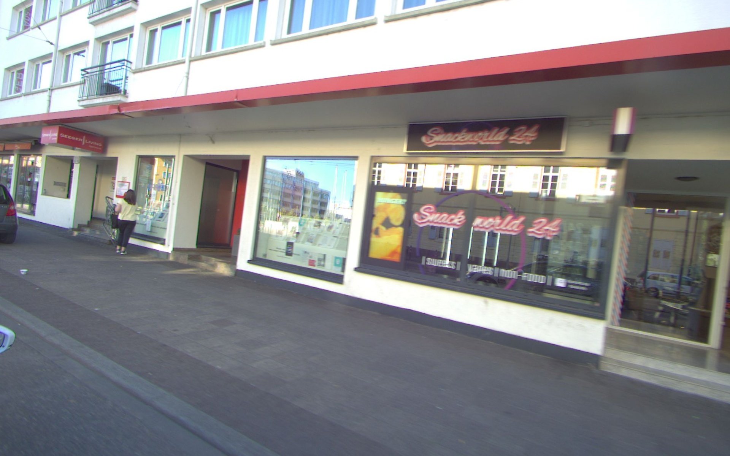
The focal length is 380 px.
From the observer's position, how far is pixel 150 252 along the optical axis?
1063cm

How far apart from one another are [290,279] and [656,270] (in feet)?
34.7

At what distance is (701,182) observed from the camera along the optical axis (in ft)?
19.0

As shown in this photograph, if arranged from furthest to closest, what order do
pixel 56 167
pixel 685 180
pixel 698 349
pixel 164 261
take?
1. pixel 56 167
2. pixel 164 261
3. pixel 698 349
4. pixel 685 180

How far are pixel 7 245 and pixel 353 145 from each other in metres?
9.43

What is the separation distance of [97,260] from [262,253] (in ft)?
12.8

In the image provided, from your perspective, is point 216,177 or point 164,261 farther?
point 216,177

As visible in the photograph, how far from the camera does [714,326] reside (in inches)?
244

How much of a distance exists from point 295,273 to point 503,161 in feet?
14.7

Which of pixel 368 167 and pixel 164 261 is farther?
pixel 164 261

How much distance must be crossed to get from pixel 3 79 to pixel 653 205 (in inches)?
1079

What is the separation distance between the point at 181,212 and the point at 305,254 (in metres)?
4.32

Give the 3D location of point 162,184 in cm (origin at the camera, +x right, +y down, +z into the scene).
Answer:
(-584, -149, 1072)

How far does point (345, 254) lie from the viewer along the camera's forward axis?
780 cm

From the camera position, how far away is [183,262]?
9809 millimetres

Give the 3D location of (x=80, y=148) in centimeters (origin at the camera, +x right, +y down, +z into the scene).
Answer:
(-881, -268, 1155)

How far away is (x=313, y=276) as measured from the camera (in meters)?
7.54

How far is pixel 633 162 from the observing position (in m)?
5.15

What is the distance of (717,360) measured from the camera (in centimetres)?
532

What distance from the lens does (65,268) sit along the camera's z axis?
7.64 meters

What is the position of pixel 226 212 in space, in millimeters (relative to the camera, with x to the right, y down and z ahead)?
(-4488, -787, 12030)

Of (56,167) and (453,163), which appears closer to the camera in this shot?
(453,163)

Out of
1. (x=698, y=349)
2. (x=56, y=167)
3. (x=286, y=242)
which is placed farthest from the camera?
(x=56, y=167)
